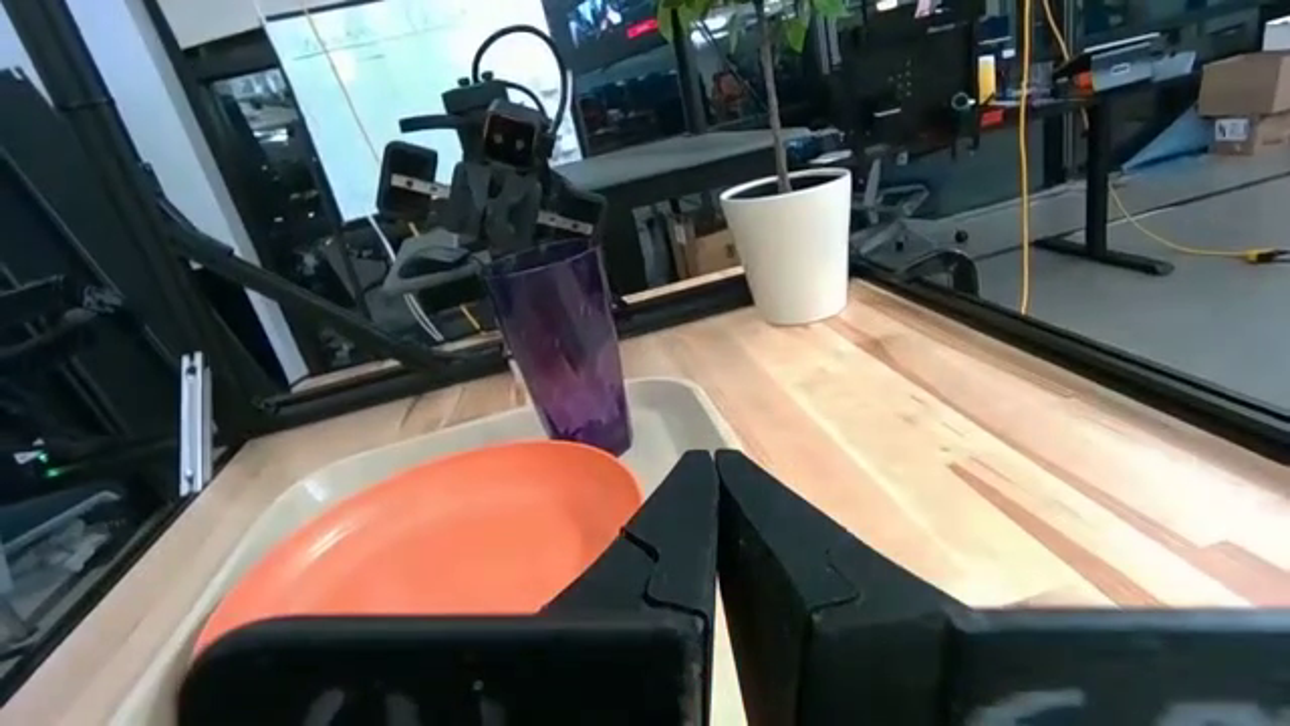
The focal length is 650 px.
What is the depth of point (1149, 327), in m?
2.354
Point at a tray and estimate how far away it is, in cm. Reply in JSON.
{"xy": [678, 424], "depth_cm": 52.7}
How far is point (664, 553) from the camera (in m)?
0.068
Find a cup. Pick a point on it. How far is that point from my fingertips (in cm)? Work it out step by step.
Where the fingertips would meet: pixel (718, 474), depth ≈ 10.9 cm
Cup: pixel (549, 289), depth ≈ 45.7 cm
Ahead = object depth − fingertip depth = 45.7 − 10.9 = 34.8 cm
Right of the fingertips ≈ -8.5 cm
Down from the fingertips ≈ -7.0 cm
Straight-line distance = √(ahead² + right² + down²) = √(34.8² + (-8.5)² + (-7.0)²) = 36.5 cm
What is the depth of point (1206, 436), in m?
0.374
